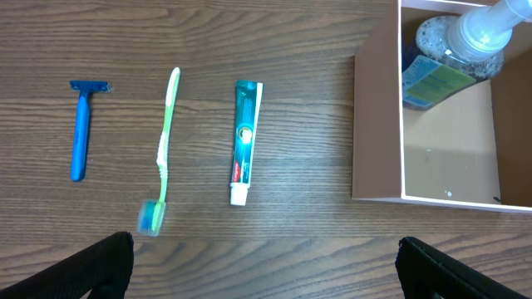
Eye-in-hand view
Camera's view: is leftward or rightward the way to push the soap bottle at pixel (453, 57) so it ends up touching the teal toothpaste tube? leftward
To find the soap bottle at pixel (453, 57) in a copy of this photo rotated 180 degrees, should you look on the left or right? left
